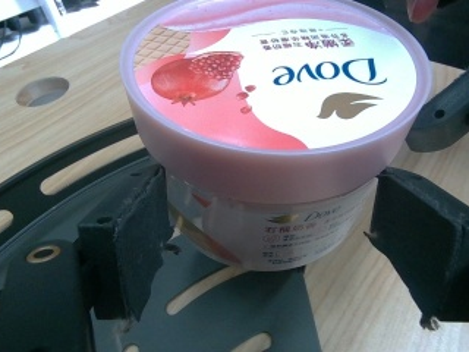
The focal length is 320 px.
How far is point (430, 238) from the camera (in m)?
0.070
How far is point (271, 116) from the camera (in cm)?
7.3
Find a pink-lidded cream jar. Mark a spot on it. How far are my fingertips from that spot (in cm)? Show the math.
Where the fingertips would meet: at (269, 197), depth: about 11.4 cm
Pink-lidded cream jar: at (279, 85), depth: about 8.0 cm
Ahead = object depth - fingertip depth = 8.0 - 11.4 = -3.4 cm
Right of the fingertips: about 0.0 cm
Down from the fingertips: about -3.0 cm
Distance = sqrt(ahead^2 + right^2 + down^2) = sqrt((-3.4)^2 + 0.0^2 + (-3.0)^2) = 4.5 cm
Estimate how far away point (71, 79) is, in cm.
32.2
